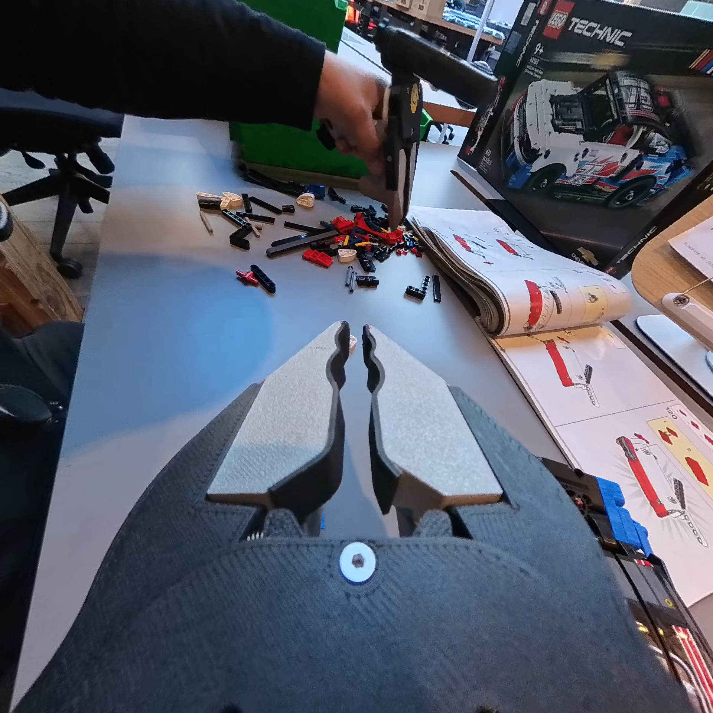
**Question:** Straight-line distance, the spot at pixel [332, 24] to the spot at pixel [642, 599]?
[A] 1.798 m [B] 0.859 m
**Answer:** [B]

**Question:** Quick check: how far is the spot at pixel [147, 113] from the spot at pixel [95, 15]?
[A] 0.271 m [B] 0.066 m [C] 0.169 m [D] 0.106 m
**Answer:** [B]

**Question:** Estimate depth: the spot at pixel [414, 165].
[A] 0.204 m [B] 0.399 m
**Answer:** [B]

